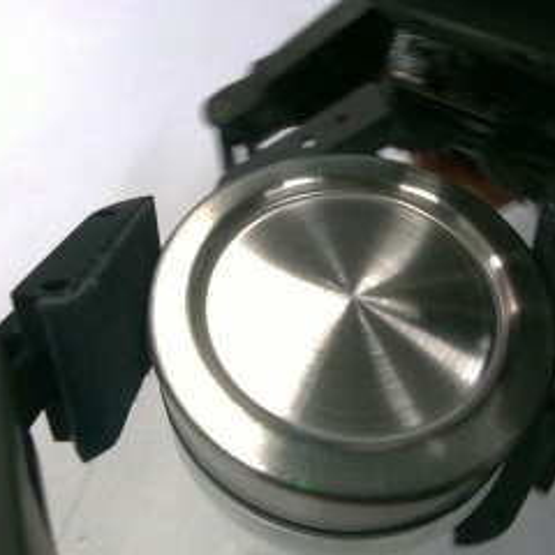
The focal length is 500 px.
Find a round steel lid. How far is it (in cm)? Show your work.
Location: (352, 322)
Opposite edges: (156, 345), (551, 345)
Size in pixels = 551 - 156 = 395 px
Actual size ≈ 6.5 cm
Depth = focal length · actual size / size in pixels = 500 · 6.5 / 395 = 8.2 cm
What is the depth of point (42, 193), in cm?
29.3
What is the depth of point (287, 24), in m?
0.41
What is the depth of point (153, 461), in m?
0.21
